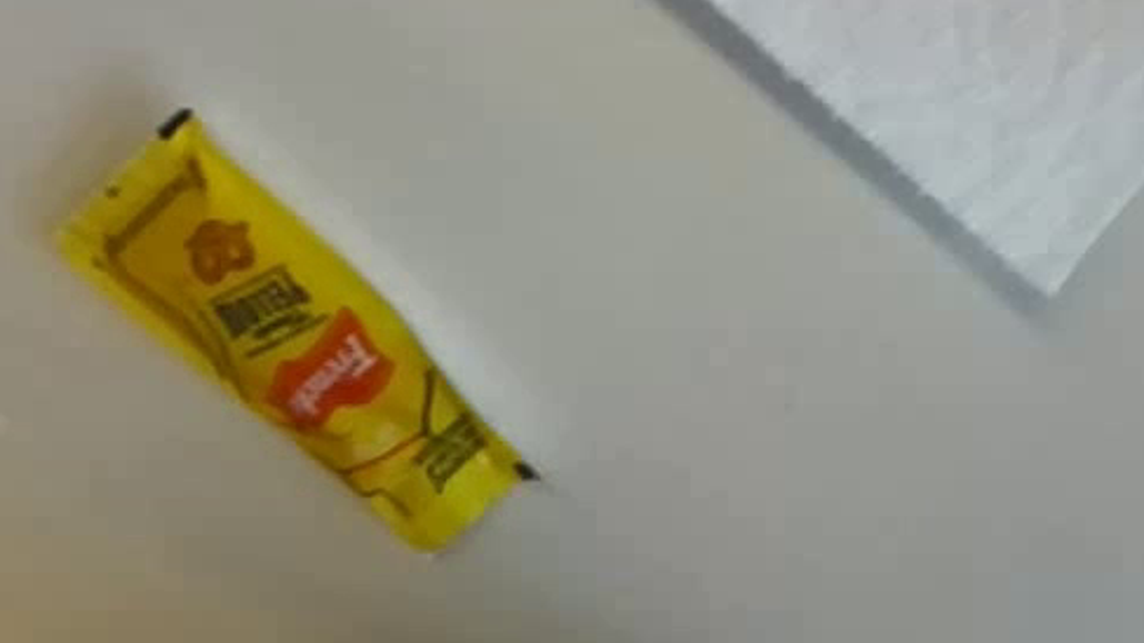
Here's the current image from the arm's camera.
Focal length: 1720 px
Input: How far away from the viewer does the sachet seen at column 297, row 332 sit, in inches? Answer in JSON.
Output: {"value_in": 10.8}
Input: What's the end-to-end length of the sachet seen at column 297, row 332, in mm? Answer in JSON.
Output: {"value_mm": 78}
